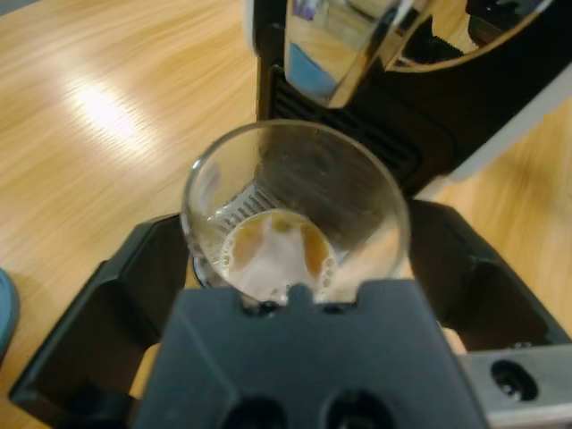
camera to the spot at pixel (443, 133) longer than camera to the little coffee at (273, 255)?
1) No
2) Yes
1)
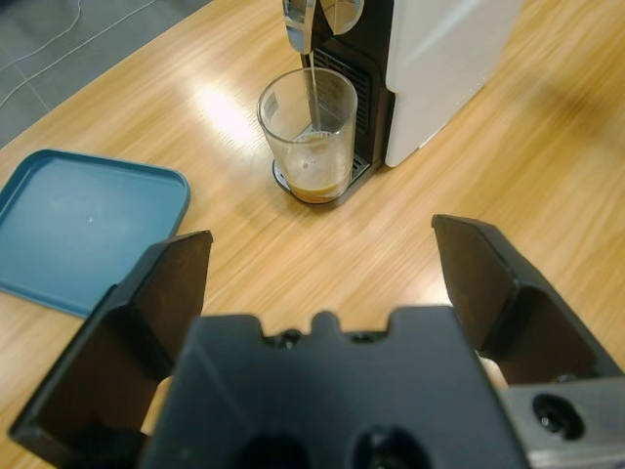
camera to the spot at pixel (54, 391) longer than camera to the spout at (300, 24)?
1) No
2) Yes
1)
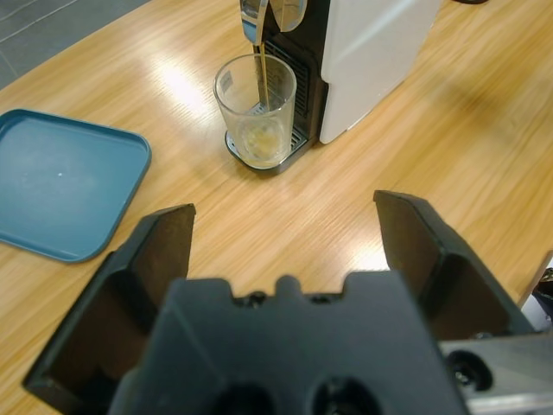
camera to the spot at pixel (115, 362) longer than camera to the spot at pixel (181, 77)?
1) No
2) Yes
1)
